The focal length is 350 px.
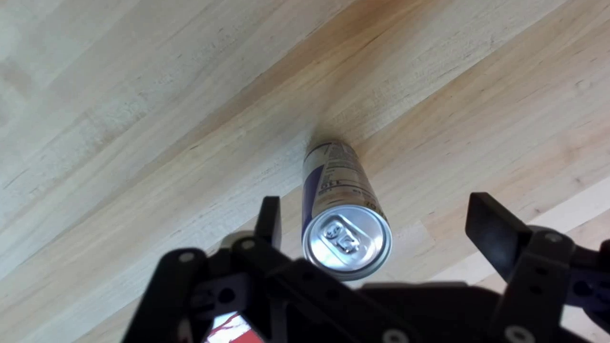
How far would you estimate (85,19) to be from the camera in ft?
0.92

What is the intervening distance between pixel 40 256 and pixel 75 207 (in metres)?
0.07

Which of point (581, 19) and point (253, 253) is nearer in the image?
point (253, 253)

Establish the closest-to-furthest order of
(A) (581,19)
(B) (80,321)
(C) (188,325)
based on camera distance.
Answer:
(C) (188,325), (A) (581,19), (B) (80,321)

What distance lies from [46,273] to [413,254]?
15.00 inches

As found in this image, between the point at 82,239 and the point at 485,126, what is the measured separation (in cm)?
40.3

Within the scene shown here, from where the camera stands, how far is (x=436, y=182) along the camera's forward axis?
0.34 meters

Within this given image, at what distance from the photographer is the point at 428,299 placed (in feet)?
0.30

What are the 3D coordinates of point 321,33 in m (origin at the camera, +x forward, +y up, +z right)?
(0.287, 0.115, 0.011)

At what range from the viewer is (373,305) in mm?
80

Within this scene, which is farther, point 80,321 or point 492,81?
point 80,321

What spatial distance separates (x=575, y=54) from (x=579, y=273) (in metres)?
0.27

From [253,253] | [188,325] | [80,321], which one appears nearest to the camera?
[188,325]

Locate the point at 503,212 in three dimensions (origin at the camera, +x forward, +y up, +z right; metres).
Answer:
(0.138, -0.015, 0.077)

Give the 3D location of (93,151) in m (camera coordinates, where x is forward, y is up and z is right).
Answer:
(0.319, 0.020, -0.195)

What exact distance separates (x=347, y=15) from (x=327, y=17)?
16 mm

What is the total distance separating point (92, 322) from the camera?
0.39 m

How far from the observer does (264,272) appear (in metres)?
0.10

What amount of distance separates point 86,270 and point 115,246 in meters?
0.04

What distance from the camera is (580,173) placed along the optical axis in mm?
333

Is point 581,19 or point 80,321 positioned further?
point 80,321

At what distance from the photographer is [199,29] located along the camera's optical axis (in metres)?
0.28

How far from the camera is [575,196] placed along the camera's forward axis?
1.116 feet
